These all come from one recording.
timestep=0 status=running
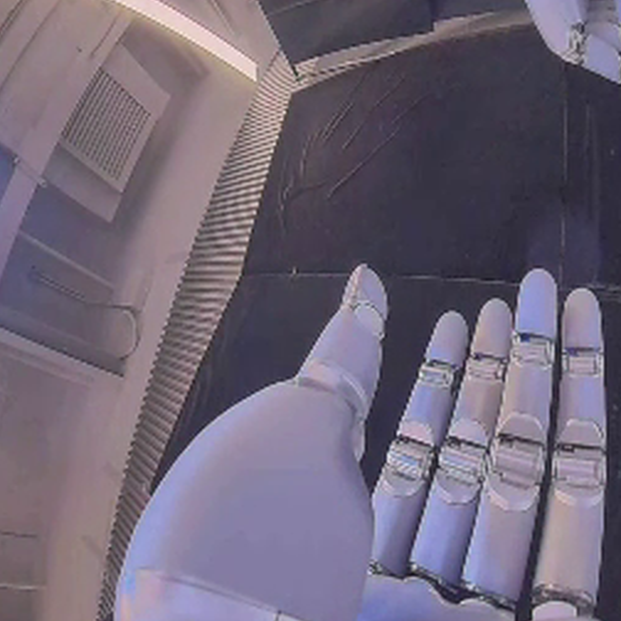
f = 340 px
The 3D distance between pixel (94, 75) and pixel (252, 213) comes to 53 in.
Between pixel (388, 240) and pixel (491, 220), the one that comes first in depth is pixel (491, 220).
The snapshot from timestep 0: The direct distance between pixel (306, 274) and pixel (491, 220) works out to 22 in.
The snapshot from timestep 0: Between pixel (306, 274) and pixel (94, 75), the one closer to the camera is pixel (306, 274).
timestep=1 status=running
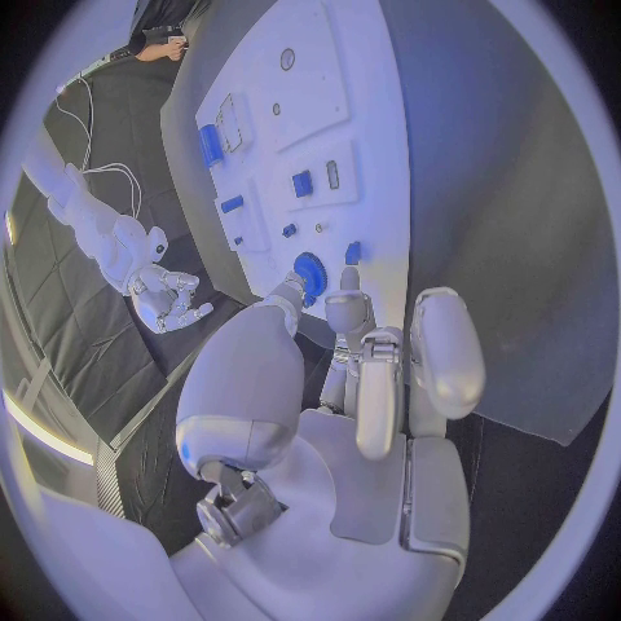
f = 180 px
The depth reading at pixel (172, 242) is 33 in.
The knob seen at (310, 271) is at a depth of 10 in.
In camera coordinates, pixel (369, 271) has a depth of 8 in.
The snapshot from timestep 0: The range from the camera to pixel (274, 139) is 59 in.
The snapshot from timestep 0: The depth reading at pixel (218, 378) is 45 in.
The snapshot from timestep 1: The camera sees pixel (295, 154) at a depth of 7 in.
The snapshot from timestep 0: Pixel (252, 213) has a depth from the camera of 55 in.
